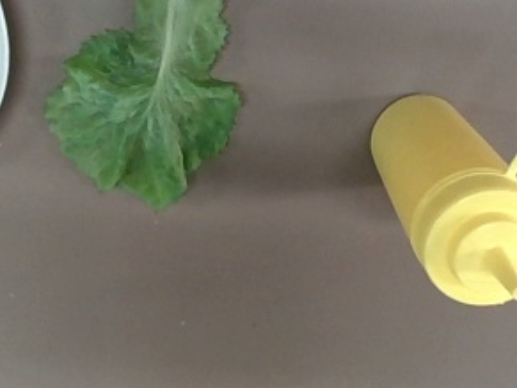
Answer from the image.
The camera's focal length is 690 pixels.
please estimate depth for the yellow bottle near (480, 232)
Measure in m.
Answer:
0.311
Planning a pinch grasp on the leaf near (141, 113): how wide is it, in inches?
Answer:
5.5
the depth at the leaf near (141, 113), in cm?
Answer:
45.2
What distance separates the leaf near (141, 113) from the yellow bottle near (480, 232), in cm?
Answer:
23.4
